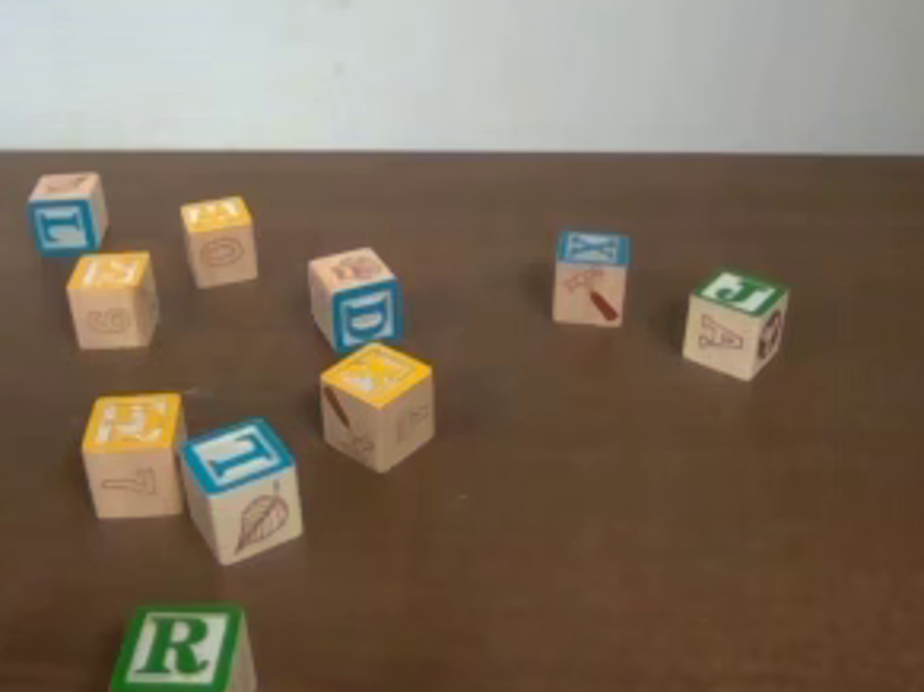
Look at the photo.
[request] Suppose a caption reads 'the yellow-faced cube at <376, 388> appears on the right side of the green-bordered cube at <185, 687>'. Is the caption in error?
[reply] no
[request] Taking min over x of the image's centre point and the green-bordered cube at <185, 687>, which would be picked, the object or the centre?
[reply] the object
